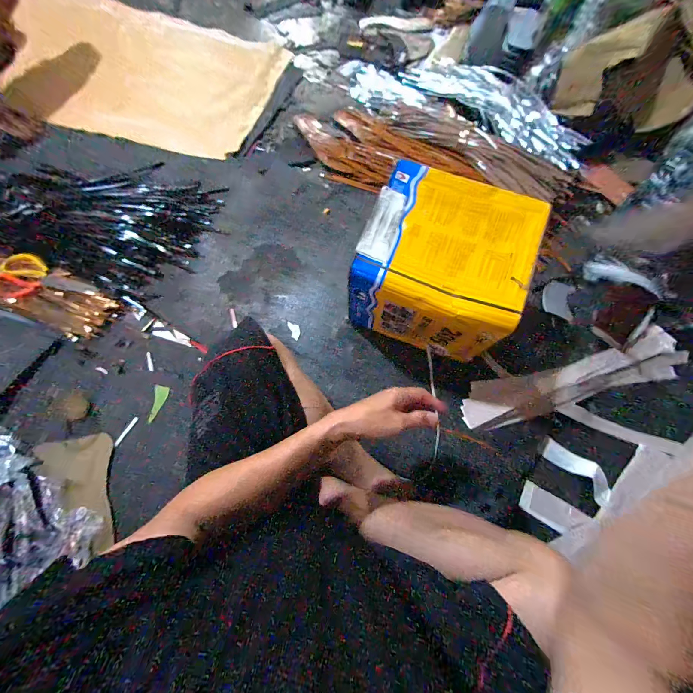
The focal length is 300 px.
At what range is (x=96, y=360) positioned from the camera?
2.115ft

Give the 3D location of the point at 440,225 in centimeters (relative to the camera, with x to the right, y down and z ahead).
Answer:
(15.0, -19.2, 48.1)

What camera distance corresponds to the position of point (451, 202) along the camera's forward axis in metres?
0.493

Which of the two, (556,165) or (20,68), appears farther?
(20,68)

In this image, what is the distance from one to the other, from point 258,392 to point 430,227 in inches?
14.88

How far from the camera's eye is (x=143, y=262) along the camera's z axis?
2.304 ft

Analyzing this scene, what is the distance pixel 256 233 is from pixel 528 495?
2.709ft

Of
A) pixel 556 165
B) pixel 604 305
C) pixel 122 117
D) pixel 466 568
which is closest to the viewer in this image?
pixel 466 568

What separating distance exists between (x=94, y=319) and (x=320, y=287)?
0.510m

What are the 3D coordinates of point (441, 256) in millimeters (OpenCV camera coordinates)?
(148, -141, 473)

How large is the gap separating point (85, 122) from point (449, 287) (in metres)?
1.266

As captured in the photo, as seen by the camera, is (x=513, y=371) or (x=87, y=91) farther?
(x=87, y=91)

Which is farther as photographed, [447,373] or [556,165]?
[556,165]

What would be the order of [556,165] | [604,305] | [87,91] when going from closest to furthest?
[604,305]
[556,165]
[87,91]

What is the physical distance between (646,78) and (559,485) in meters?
0.931

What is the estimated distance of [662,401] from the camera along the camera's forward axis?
640mm

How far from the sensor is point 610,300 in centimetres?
68.2

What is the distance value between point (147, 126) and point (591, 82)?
135.0cm

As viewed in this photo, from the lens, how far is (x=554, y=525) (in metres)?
0.553

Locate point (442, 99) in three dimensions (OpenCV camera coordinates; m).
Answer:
(0.275, -0.703, 0.864)

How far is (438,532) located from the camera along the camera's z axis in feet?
1.483

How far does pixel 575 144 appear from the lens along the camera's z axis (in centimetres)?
74.9

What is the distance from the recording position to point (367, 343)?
2.143 ft
